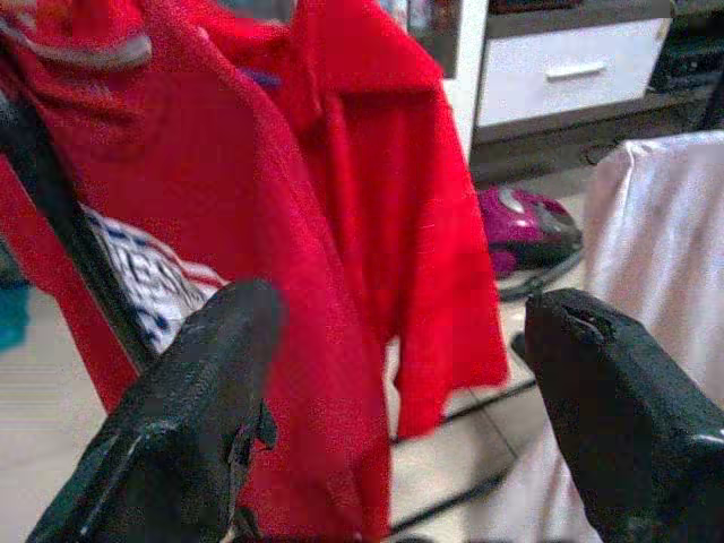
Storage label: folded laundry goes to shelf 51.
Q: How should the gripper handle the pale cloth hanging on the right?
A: Pinch an edge gently and lift slowly.
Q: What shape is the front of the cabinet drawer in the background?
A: Rectangular
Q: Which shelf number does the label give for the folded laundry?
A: The label says the folded laundry goes to shelf 51.
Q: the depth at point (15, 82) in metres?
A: about 0.250 metres
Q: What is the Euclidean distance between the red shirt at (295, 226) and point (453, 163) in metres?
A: about 0.088 metres
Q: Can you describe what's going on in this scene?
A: Clothes are hanging indoors above a light tiled floor, with red garments on the left and a pale cloth on the right. Behind them are a purple and black appliance on the floor and a cabinet with a white drawer. Two dark gripper fingers reach in from the bottom of the view.
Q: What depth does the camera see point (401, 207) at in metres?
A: about 0.266 metres
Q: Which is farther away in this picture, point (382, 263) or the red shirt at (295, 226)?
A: point (382, 263)
